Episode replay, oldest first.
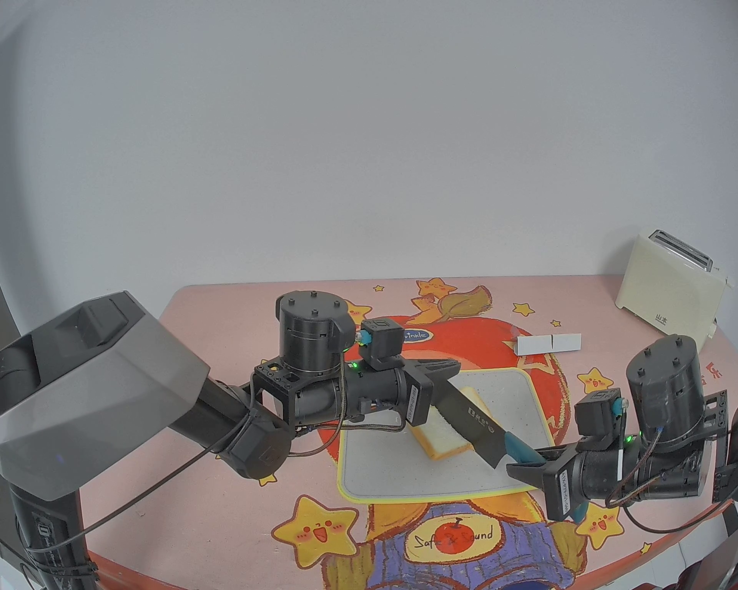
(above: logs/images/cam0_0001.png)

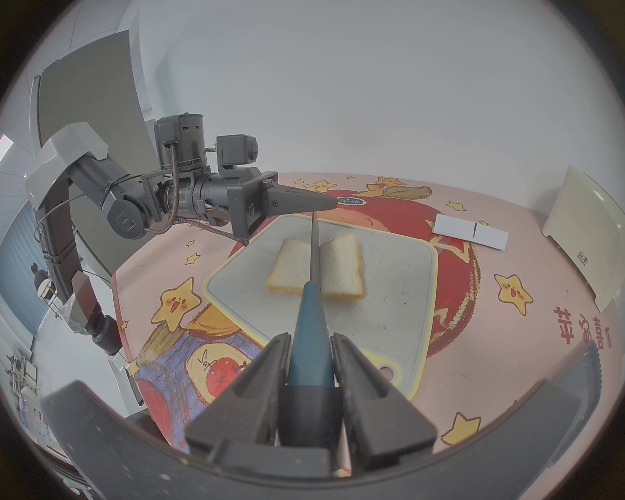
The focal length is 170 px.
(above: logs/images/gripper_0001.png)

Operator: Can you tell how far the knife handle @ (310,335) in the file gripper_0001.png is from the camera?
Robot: 0.079 metres
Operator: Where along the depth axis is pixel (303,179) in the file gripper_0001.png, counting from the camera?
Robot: 0.469 metres
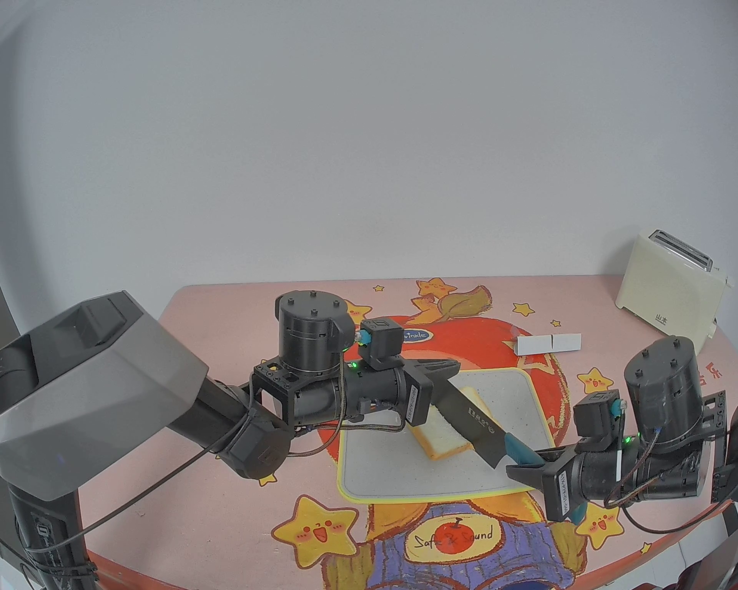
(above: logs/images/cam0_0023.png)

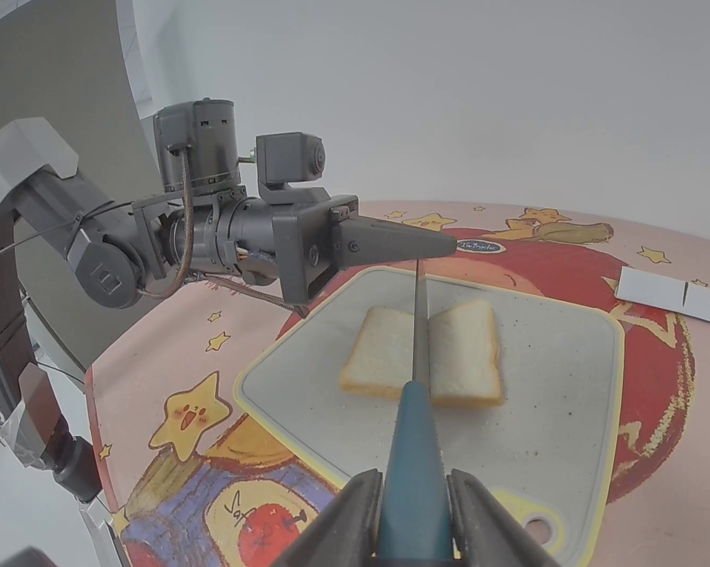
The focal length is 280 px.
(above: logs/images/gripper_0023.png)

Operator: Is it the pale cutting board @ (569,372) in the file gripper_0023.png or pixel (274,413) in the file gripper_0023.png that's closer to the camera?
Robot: the pale cutting board @ (569,372) in the file gripper_0023.png
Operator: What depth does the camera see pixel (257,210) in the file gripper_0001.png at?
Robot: 0.160 metres
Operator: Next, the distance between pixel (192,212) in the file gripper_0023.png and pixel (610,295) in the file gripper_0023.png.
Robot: 0.330 metres
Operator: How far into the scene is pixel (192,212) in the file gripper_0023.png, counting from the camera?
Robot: 0.173 metres
